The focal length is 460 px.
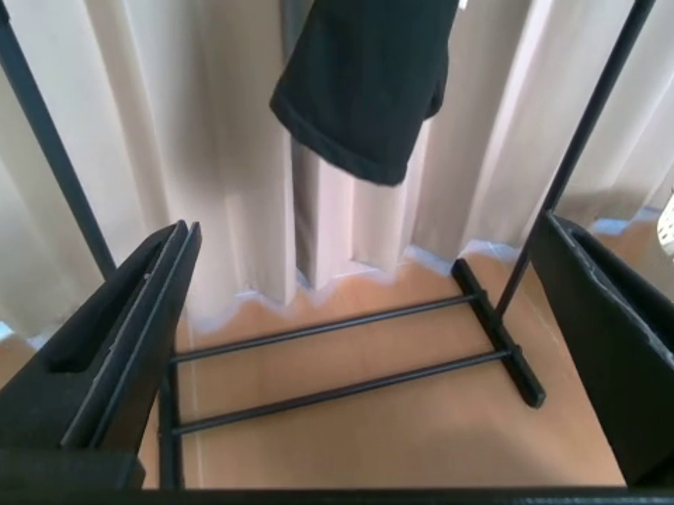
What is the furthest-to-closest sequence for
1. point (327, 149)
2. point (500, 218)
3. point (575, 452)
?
point (500, 218) > point (575, 452) > point (327, 149)

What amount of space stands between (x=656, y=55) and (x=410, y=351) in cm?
79.7

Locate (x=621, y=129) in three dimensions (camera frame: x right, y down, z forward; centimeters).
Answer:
(65.0, -28.2, 104.9)

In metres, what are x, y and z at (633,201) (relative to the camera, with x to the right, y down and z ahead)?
(0.836, -0.145, 1.293)

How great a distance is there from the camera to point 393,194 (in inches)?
39.54

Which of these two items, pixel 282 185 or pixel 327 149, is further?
pixel 282 185

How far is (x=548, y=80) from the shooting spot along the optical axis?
94.1 centimetres

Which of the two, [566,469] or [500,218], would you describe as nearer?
[566,469]

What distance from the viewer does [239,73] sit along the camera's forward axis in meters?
0.73

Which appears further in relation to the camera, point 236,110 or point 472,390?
point 472,390

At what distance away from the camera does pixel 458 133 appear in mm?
972

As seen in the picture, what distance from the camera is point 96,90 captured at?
2.257ft

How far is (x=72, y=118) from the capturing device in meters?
0.71

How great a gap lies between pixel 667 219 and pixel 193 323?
104.4cm

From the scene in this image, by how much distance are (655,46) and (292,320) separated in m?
0.96

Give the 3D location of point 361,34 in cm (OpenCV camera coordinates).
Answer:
(1.6, -14.8, 30.9)

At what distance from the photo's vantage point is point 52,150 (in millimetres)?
510

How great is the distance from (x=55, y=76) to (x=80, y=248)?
35.7cm

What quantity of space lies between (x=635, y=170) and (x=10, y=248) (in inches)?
57.48

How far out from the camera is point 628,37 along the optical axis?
609mm

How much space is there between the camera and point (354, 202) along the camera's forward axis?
1.05 metres

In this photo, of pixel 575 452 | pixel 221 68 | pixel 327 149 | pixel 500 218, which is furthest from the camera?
pixel 500 218

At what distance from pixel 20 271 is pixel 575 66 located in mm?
1186
